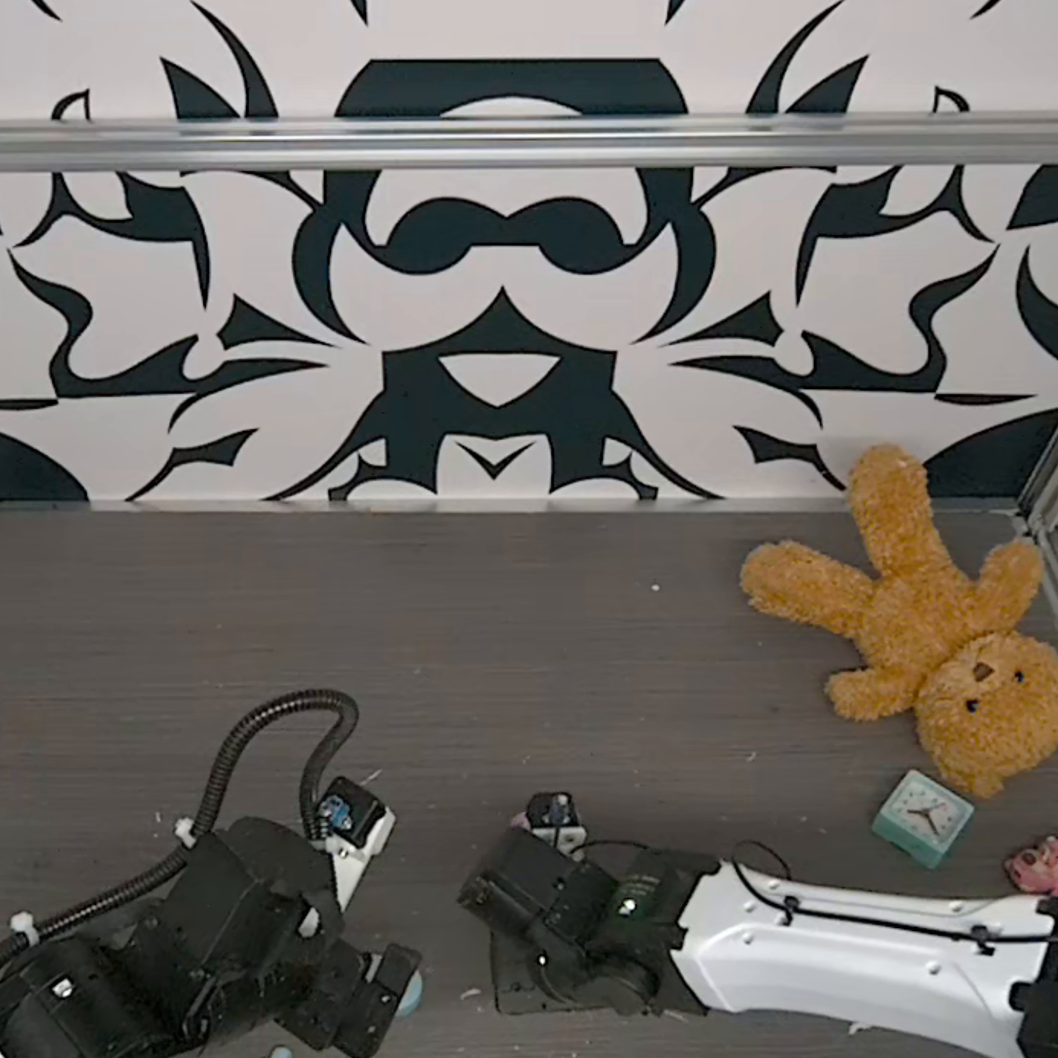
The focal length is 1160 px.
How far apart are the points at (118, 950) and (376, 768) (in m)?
0.47
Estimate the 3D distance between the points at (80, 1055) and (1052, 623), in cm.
106.9
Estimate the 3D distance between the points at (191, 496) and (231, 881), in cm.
79.5
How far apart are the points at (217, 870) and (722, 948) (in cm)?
25.3
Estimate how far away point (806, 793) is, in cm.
99.5
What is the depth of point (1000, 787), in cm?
101.5
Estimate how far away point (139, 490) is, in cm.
127.4
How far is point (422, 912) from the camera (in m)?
0.95
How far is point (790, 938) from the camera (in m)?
0.56
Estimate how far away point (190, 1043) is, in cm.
54.5
